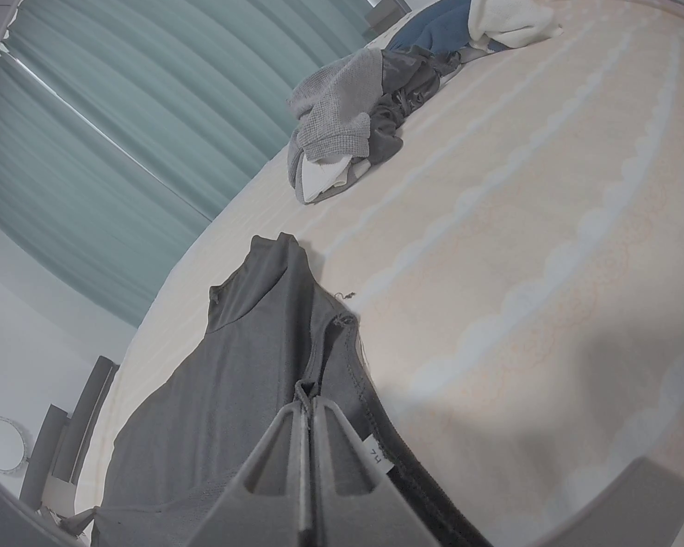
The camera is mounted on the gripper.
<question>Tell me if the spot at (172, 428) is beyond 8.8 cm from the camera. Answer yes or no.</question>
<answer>Yes</answer>
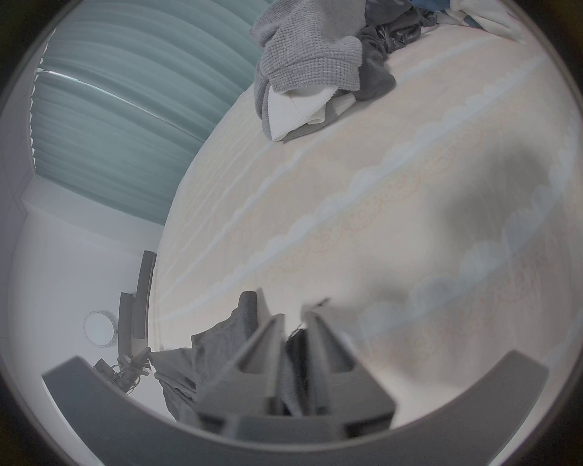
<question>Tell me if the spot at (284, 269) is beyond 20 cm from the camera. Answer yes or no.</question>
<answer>No</answer>
